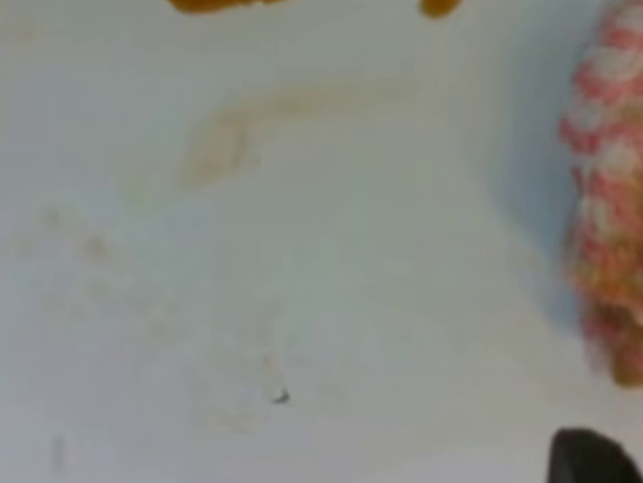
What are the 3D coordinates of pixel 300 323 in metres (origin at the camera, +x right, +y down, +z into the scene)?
(-0.007, 0.025, 0.294)

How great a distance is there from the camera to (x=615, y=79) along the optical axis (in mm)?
261

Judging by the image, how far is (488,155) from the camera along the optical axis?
0.937ft

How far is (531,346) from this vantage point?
0.277 meters

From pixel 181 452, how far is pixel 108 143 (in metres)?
0.103

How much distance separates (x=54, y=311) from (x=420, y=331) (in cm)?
12.0

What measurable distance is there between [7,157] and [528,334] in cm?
17.9

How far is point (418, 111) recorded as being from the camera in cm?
29.2

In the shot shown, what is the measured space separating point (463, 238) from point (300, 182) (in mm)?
53

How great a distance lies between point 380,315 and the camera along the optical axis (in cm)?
28.8

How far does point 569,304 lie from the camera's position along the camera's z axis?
276mm

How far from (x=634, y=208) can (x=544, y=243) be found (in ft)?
0.104

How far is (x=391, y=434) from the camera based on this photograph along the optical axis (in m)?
0.284

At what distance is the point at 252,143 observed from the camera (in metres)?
0.303

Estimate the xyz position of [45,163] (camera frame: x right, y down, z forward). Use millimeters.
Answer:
(-92, -26, 319)

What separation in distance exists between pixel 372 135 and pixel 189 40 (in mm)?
69

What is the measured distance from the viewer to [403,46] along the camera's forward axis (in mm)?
295

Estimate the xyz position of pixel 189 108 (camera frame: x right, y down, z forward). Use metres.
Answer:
(-0.043, -0.043, 0.310)
